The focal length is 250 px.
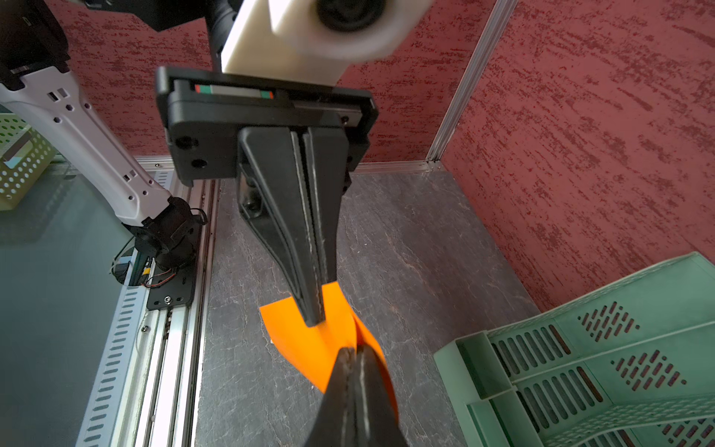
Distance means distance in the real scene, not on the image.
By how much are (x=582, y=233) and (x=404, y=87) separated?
53.3 centimetres

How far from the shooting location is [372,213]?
67.8 cm

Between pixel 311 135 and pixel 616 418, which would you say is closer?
pixel 311 135

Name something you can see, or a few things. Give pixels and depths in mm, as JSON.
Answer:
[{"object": "paper", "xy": [294, 328], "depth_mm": 127}]

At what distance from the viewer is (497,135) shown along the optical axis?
0.677 m

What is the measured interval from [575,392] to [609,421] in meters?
0.073

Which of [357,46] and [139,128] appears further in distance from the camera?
[139,128]

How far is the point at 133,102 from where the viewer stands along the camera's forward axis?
0.568 metres

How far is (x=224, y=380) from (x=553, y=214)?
722 millimetres

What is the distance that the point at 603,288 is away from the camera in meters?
0.394

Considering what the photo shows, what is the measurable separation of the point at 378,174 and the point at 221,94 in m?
0.698

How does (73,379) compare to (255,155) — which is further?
(73,379)

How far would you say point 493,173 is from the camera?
703 millimetres

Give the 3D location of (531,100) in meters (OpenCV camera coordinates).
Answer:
(0.413, -0.256, 0.578)

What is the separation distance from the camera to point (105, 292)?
1.482 feet

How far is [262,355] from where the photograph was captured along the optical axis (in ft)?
1.433

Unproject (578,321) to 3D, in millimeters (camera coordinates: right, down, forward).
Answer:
(469, 199, 519)

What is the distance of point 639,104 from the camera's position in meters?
0.412
